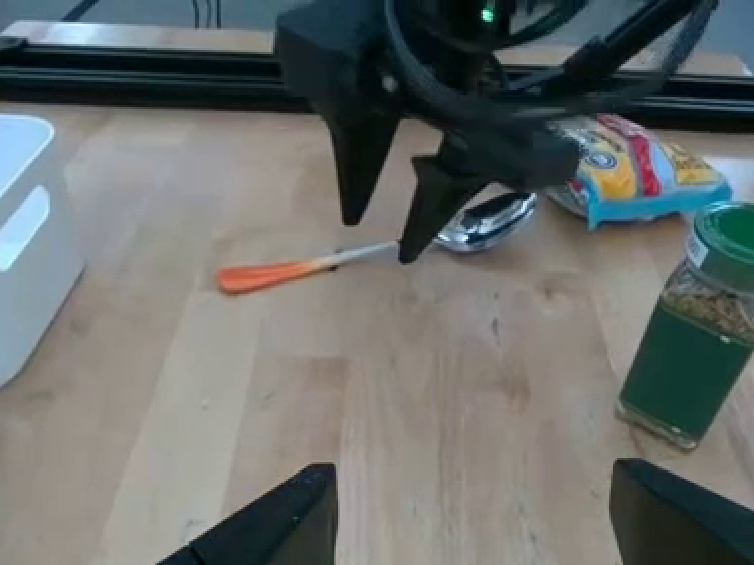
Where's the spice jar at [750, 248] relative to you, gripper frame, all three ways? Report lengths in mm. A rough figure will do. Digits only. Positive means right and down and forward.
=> 118, -15, 150
